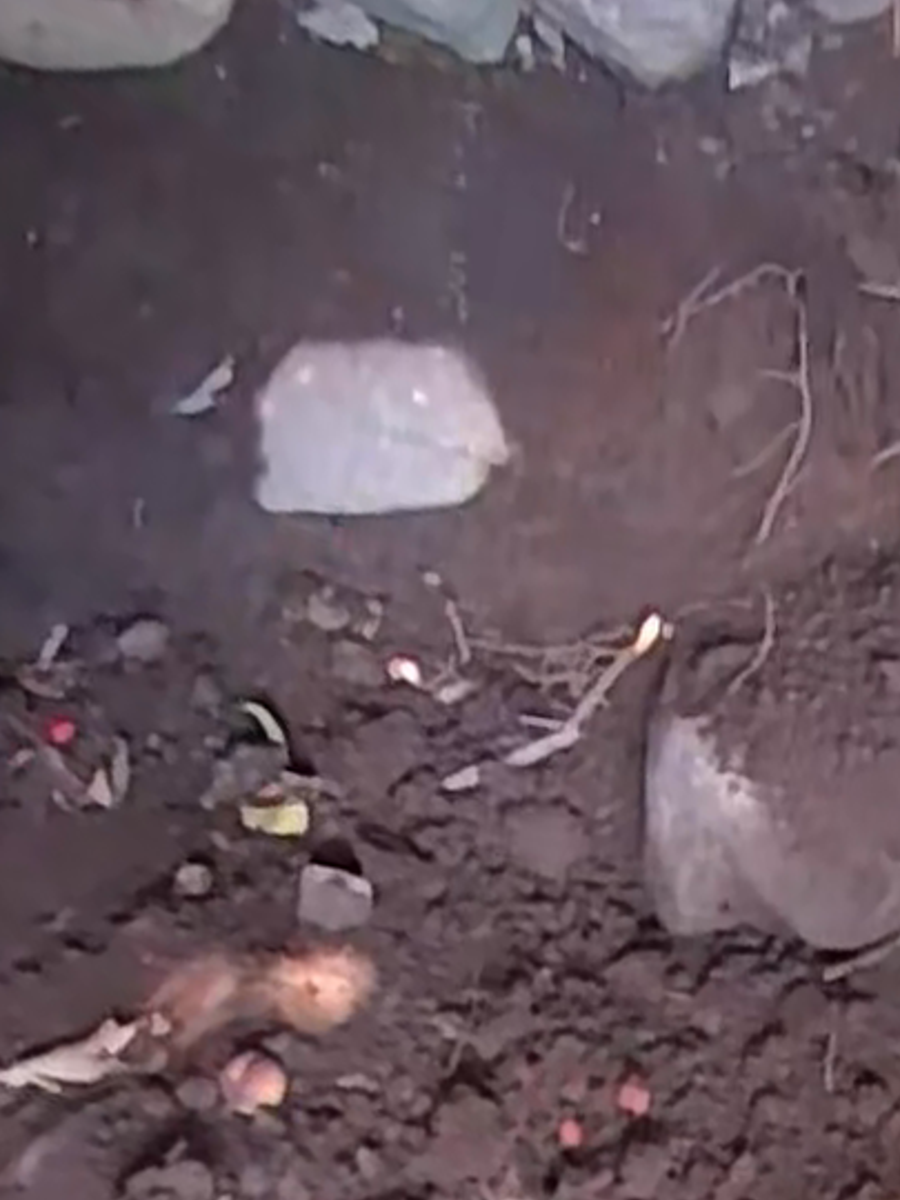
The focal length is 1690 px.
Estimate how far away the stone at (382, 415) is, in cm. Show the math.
Edge pixels: (259, 445), (510, 445)
Physical span ≈ 21.0 cm
Span in pixels = 510 - 259 = 251 px
Depth = focal length · physical span / span in pixels = 1690 · 21.0 / 251 = 141.4 cm
